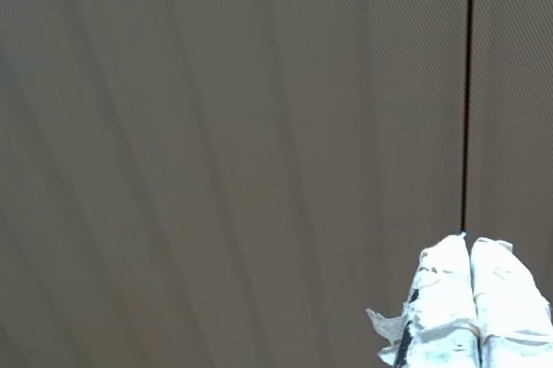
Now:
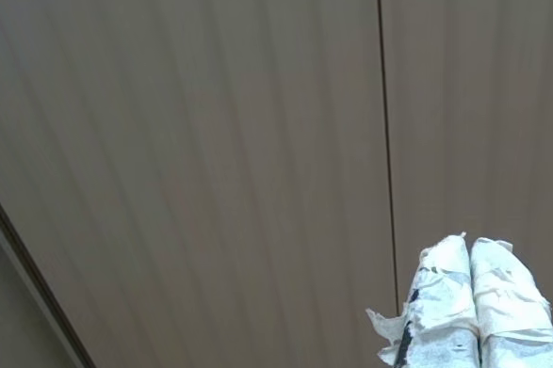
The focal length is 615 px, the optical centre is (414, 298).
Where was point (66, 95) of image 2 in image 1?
[1, 257]
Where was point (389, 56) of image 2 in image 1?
[475, 202]
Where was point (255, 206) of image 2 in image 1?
out of view
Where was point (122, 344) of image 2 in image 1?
out of view
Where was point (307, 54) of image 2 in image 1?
[355, 201]
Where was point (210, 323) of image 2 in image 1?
out of view
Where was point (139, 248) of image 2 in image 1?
out of view
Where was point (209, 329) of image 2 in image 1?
out of view
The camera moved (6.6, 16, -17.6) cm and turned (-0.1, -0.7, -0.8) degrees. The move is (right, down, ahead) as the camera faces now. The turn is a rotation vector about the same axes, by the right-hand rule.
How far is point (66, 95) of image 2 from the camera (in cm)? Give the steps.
In image 1: (1, 257)
Lens distortion: small
Without the rotation = (1, 257) rotated by (0.1, 0.7, 0.8) degrees = (12, 251)
Parallax in y = 251 - 95 = 156 px
Pixels from centre = 251 - 298 = -47 px
Depth = (focal length * move down - pixels from centre * move ahead) / parallax = (615 * 16 - (-47) * (-17.6)) / 156 = (9840 - 827.2) / 156 = 9012.8 / 156 = 57.8 cm
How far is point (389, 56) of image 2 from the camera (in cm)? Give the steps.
In image 1: (475, 202)
Lens distortion: small
Without the rotation = (475, 202) rotated by (0.1, 0.7, 0.8) degrees = (484, 202)
Parallax in y = 202 - 56 = 146 px
Pixels from centre = 202 - 298 = -96 px
Depth = (focal length * move down - pixels from centre * move ahead) / parallax = (615 * 16 - (-96) * (-17.6)) / 146 = (9840 - 1689.6) / 146 = 8150.4 / 146 = 55.8 cm
